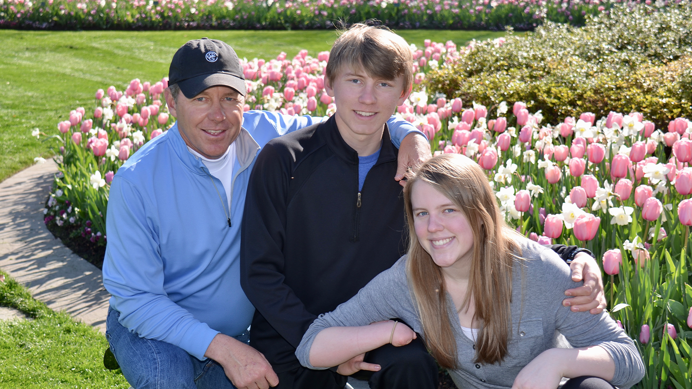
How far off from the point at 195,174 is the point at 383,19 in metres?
12.2

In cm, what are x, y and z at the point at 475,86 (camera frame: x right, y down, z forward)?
(120, -100, 554)

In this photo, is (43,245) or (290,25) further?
(290,25)

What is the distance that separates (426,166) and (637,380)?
938 mm

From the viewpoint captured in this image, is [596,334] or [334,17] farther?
[334,17]

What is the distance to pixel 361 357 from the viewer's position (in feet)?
6.54

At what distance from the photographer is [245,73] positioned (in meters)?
5.74

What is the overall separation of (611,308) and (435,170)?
1.10 metres

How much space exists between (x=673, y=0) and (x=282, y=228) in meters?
8.65

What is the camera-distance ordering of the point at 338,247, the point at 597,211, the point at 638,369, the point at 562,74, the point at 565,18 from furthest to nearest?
the point at 565,18
the point at 562,74
the point at 597,211
the point at 338,247
the point at 638,369

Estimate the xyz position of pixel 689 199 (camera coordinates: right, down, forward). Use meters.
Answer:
(1.43, 0.02, 2.48)

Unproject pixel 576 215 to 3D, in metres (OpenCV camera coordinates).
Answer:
(1.00, 0.09, 2.59)

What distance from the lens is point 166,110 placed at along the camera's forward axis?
527 cm

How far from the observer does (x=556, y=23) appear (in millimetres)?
12982

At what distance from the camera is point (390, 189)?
2272mm

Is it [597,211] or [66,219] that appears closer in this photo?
[597,211]

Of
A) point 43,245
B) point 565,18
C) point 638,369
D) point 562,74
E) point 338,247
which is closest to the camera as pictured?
point 638,369

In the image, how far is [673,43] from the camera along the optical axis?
6.51 m

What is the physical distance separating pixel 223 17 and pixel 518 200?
12.3 m

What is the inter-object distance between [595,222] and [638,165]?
2.65 feet

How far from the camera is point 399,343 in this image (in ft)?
6.30

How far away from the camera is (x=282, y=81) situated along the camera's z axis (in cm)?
649

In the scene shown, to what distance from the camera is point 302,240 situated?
220 cm
